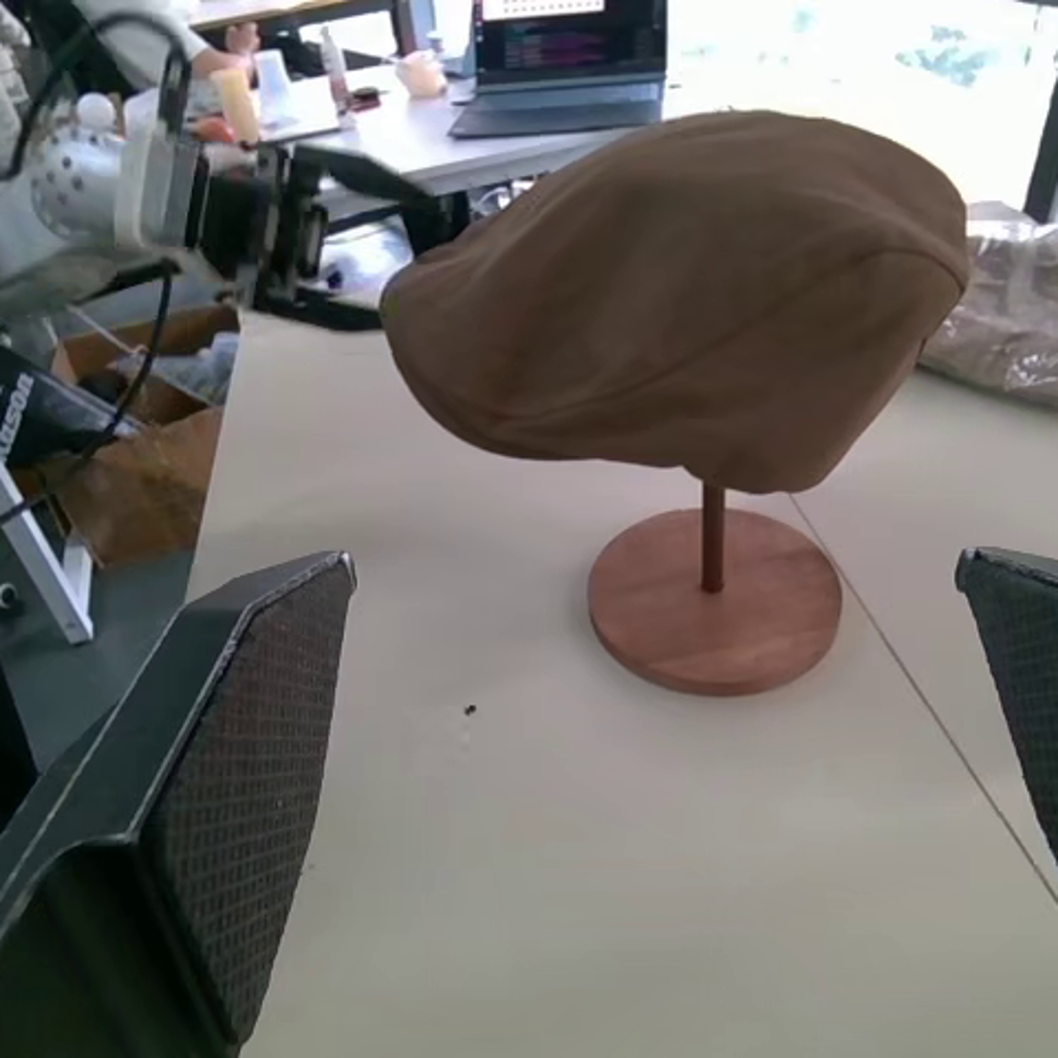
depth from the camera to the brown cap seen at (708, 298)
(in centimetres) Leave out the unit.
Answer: 31.8
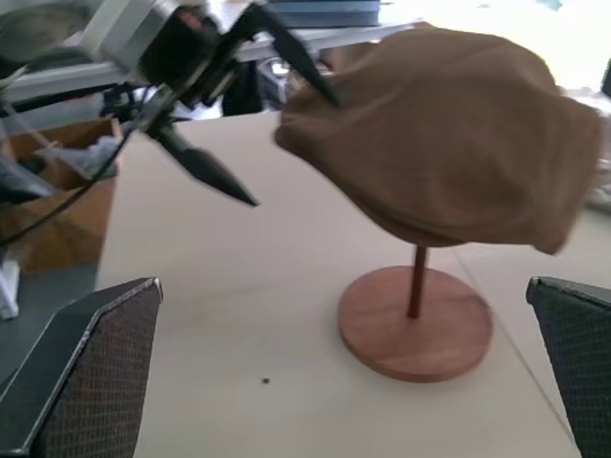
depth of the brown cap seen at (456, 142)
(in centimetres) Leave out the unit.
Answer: 32.9
